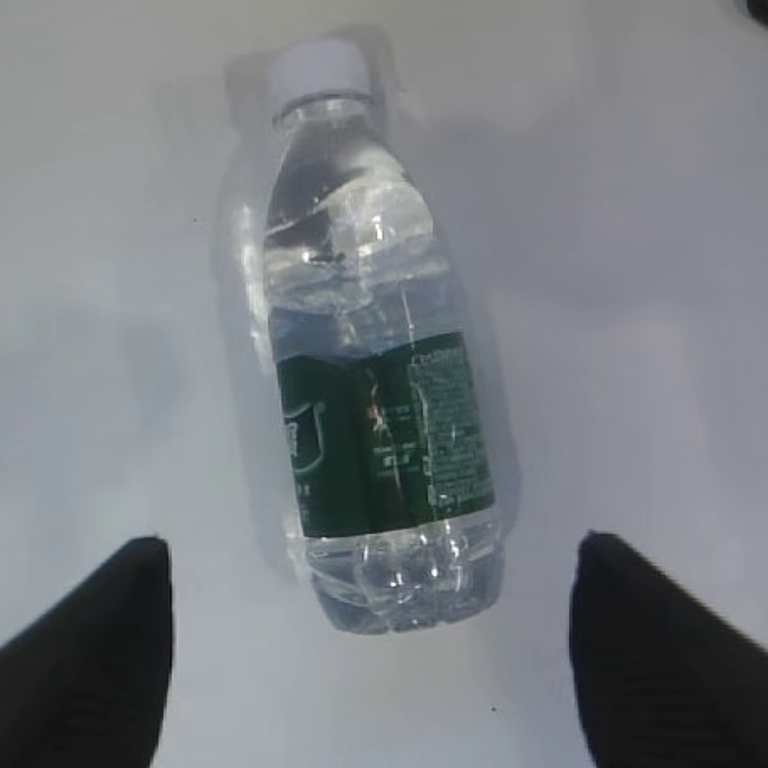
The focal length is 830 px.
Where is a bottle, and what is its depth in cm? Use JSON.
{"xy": [394, 489], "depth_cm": 23.0}
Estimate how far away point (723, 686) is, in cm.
7.9
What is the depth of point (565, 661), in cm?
28.8
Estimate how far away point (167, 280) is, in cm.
29.1
